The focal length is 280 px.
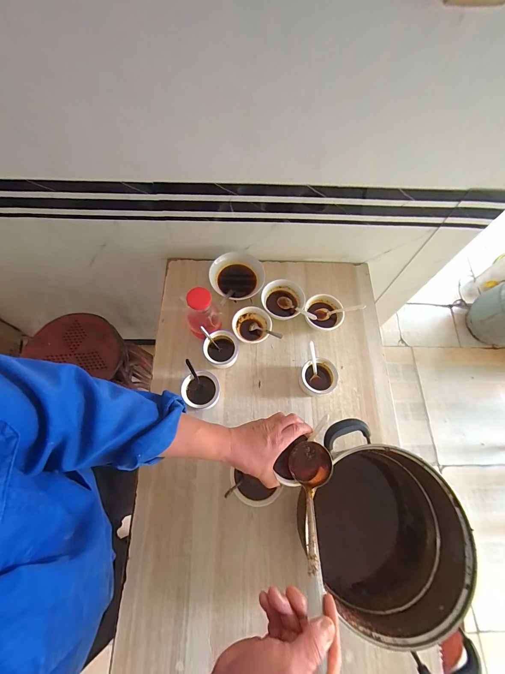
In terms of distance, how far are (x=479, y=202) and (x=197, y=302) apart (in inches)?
26.08

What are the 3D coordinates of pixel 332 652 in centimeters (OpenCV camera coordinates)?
(8.2, 32.0, 28.5)

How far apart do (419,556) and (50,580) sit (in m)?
0.597

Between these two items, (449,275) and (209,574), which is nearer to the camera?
(209,574)

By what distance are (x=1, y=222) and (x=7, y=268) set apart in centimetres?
28.4

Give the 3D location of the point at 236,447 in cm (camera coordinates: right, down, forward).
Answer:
(-2.6, 17.7, 44.8)

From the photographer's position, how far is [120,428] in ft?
1.201

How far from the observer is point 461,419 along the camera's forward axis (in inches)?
54.96

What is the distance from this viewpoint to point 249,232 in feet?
2.393

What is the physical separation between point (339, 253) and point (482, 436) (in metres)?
1.280

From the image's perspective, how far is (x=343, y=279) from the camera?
84.6cm

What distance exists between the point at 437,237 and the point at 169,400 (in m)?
0.768

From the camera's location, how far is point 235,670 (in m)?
0.266

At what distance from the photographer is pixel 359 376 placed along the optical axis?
0.711 m

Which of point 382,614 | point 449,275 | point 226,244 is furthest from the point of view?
point 449,275

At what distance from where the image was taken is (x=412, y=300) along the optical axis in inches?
61.19

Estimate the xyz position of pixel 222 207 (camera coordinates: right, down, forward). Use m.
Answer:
(-0.070, -0.303, 0.660)

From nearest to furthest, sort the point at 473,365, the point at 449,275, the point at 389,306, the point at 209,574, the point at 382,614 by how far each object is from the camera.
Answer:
the point at 382,614, the point at 209,574, the point at 389,306, the point at 473,365, the point at 449,275

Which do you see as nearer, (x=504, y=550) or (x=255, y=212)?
(x=255, y=212)

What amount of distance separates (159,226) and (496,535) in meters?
1.787

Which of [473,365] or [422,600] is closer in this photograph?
[422,600]

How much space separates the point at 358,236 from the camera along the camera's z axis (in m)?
0.724

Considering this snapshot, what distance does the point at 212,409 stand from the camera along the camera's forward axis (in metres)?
0.666
